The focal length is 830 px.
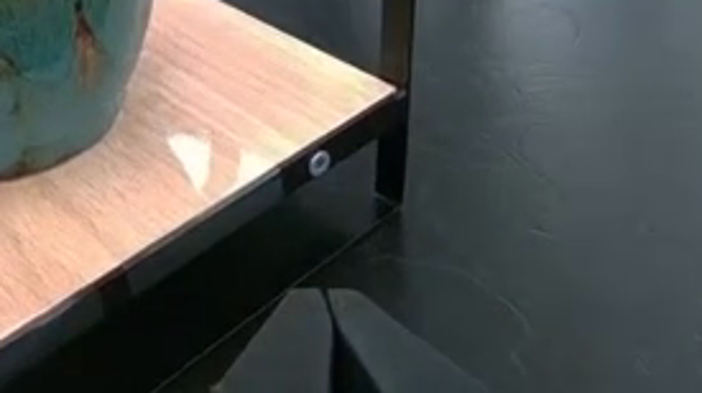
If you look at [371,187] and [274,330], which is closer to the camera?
[274,330]

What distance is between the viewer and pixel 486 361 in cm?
22.5

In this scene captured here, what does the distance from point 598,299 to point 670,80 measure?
119 millimetres

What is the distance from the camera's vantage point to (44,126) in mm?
197

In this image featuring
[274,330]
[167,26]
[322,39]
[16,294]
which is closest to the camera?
[274,330]

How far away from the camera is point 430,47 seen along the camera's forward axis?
1.122 ft

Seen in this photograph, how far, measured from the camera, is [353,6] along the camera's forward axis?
36.7 centimetres

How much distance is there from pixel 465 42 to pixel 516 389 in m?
0.167

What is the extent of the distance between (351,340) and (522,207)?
190 millimetres

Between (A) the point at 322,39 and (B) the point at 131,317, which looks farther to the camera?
(A) the point at 322,39

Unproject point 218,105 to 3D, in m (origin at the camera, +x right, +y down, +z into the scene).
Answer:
(-0.039, -0.026, 0.235)

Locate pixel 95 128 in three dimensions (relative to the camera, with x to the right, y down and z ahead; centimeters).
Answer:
(-6.8, -1.8, 21.5)

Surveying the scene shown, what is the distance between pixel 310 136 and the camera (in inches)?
8.86

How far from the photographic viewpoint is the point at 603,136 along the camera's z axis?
297 mm

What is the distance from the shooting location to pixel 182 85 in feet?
0.796

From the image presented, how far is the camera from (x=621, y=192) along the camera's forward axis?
27.5 cm

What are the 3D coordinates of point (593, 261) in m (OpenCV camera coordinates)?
(0.070, 0.019, 0.252)

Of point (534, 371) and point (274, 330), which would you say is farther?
point (534, 371)

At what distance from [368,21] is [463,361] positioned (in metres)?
0.179

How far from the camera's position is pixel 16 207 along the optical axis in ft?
0.667

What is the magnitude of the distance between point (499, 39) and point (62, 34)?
0.207m

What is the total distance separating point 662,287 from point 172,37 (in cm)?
16.5

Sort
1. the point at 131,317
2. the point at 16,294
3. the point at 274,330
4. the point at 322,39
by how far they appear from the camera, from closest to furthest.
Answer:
the point at 274,330 → the point at 16,294 → the point at 131,317 → the point at 322,39
